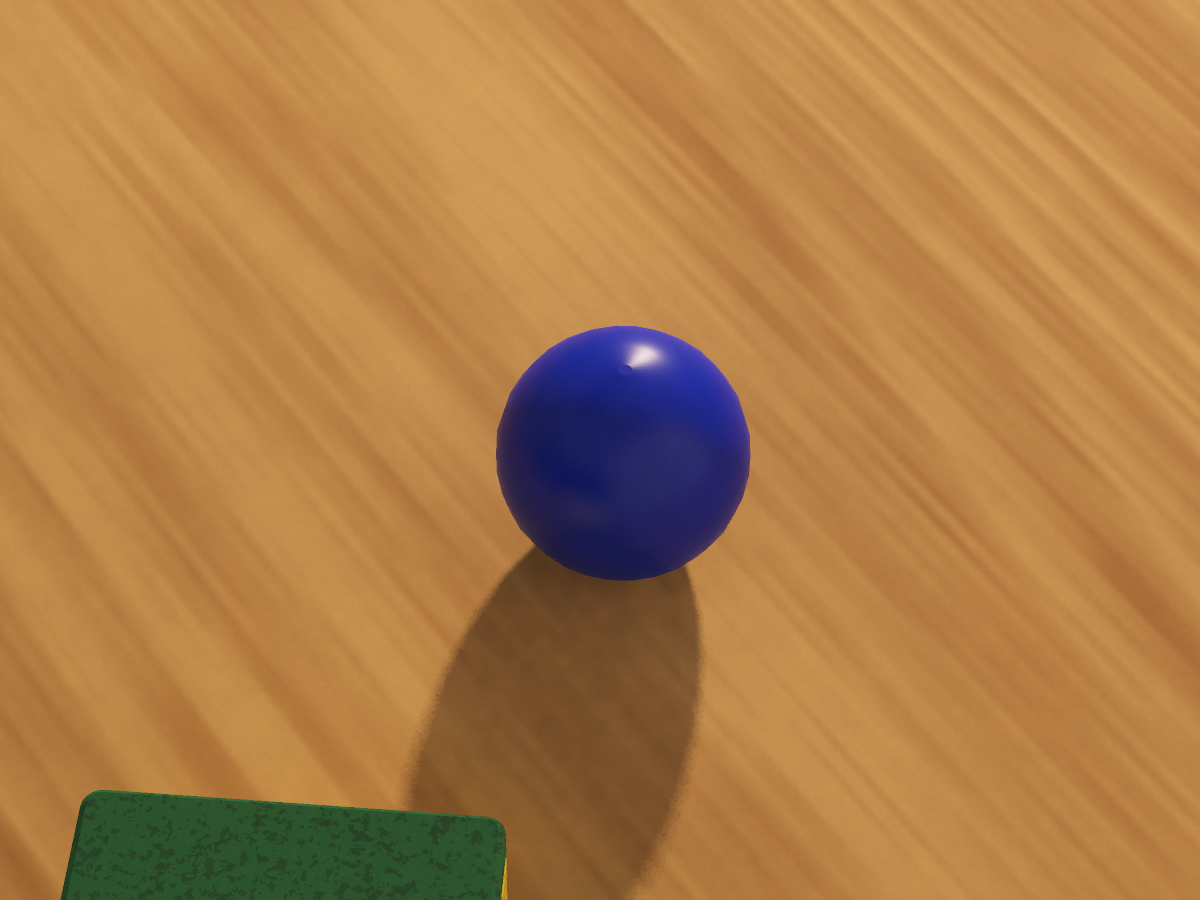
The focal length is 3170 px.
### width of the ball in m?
Roughly 0.039 meters.

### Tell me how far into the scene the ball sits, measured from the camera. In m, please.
Roughly 0.475 meters.

